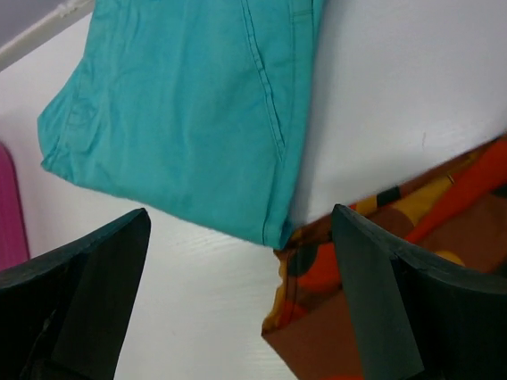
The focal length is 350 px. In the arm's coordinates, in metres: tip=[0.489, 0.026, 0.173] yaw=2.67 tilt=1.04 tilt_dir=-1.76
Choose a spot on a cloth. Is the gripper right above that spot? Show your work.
Cloth: at (469, 210)
Spot straight below the gripper: (323, 208)
Error right in the picture: about 0.096 m
Error up in the picture: about -0.001 m
Picture right, in the arm's axes = (cos(yaw), sin(yaw)) = (cos(2.67), sin(2.67)) = (-0.891, 0.454)
Picture up, in the arm's axes = (-sin(yaw), cos(yaw)) = (-0.454, -0.891)
Move = error right * picture right + error up * picture up = 0.096 * (-0.891, 0.454) + (-0.001) * (-0.454, -0.891) = (-0.085, 0.044) m
Target = tip + move = (0.489, 0.026) + (-0.085, 0.044) = (0.404, 0.070) m
Distance to move = sqrt((-0.085)^2 + 0.044^2) = 0.096 m
Lined up (within 0.02 m)? 0.096 >= 0.02, so no
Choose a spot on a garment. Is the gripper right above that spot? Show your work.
Garment: at (178, 116)
Spot straight below the gripper: (323, 208)
Error right in the picture: about -0.112 m
Error up in the picture: about 0.078 m
Picture right, in the arm's axes = (cos(yaw), sin(yaw)) = (cos(2.67), sin(2.67)) = (-0.891, 0.454)
Picture up, in the arm's axes = (-sin(yaw), cos(yaw)) = (-0.454, -0.891)
Move = error right * picture right + error up * picture up = -0.112 * (-0.891, 0.454) + 0.078 * (-0.454, -0.891) = (0.064, -0.120) m
Target = tip + move = (0.489, 0.026) + (0.064, -0.120) = (0.553, -0.094) m
Distance to move = sqrt(0.064^2 + (-0.120)^2) = 0.136 m
Lined up (within 0.02 m)? 0.136 >= 0.02, so no
